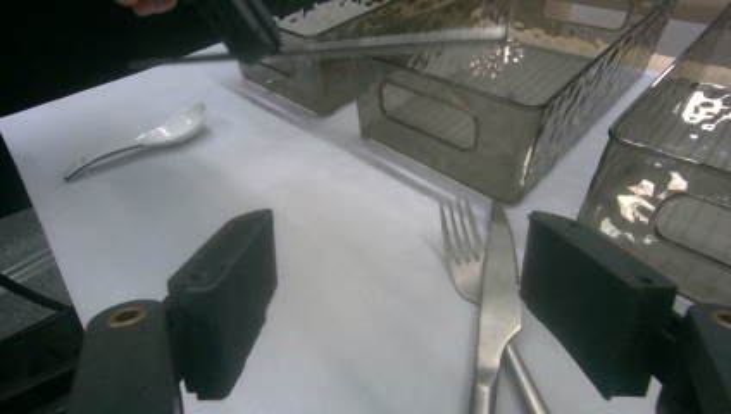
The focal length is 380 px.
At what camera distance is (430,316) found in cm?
20.4

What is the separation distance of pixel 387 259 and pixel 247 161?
160 millimetres

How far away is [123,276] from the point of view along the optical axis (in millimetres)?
243

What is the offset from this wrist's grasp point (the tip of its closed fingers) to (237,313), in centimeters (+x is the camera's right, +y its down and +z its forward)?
(-3.4, 1.2, -4.0)

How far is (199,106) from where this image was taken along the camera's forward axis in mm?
378

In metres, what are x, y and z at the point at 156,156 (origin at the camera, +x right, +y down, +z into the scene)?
(-0.189, -0.047, 0.338)

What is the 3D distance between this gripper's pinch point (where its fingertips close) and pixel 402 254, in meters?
0.126

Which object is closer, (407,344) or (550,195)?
(407,344)

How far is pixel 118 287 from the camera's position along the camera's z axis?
237 millimetres

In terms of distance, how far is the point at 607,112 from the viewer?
32.3 cm

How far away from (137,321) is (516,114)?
8.02 inches

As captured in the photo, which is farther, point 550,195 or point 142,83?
point 142,83

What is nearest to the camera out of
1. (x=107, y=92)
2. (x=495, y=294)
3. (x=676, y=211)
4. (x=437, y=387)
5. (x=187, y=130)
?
(x=437, y=387)

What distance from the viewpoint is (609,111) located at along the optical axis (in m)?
0.325

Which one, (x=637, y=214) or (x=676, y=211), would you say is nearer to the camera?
(x=637, y=214)

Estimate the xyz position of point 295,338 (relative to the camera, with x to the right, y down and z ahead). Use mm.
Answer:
(-37, 70, 202)

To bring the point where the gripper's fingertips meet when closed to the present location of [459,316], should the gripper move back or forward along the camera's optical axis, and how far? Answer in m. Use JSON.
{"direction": "forward", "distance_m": 0.090}

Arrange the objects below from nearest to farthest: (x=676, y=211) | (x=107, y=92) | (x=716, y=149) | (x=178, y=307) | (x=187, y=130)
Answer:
(x=178, y=307) < (x=676, y=211) < (x=716, y=149) < (x=187, y=130) < (x=107, y=92)

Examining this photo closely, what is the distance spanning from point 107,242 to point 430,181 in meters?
0.237

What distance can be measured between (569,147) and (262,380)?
0.871 ft

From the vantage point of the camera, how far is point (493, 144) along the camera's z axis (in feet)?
0.756

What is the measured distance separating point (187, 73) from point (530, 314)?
1.512 feet

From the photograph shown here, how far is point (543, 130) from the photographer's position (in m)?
0.220

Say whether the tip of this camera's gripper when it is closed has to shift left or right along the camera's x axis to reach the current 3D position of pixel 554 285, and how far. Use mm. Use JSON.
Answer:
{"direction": "right", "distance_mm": 37}

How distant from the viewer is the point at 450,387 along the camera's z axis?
0.178 metres

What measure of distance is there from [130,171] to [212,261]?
1.021ft

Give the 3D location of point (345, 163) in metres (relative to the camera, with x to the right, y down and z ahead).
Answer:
(-0.015, -0.037, 0.307)
